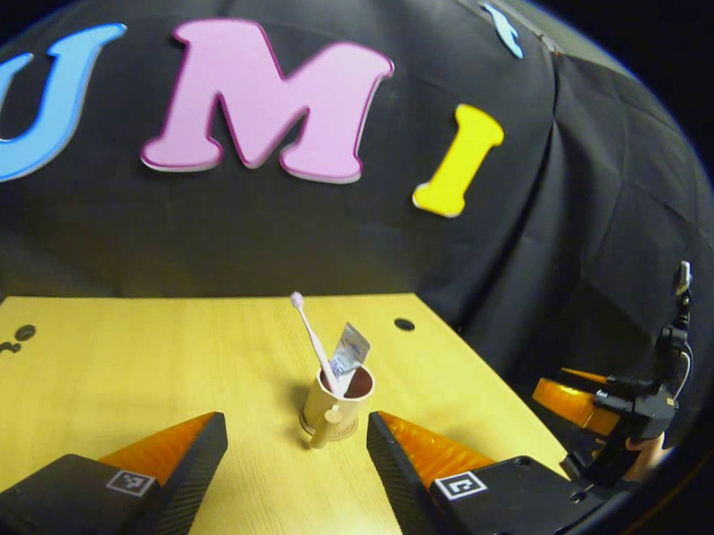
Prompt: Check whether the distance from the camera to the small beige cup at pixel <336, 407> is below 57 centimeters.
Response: yes

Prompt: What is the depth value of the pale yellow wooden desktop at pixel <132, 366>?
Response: Its depth is about 32.6 centimeters.

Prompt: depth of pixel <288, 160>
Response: Approximately 41.0 centimeters.

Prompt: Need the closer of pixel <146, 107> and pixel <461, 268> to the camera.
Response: Pixel <146, 107> is closer.

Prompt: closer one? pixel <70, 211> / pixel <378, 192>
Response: Pixel <70, 211> is closer to the camera.

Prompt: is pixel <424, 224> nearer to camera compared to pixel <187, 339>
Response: no

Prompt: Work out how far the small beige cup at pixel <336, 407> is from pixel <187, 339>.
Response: Roughly 31.3 centimeters.

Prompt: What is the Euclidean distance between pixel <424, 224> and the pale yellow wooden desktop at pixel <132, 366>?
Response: approx 65.1 centimeters

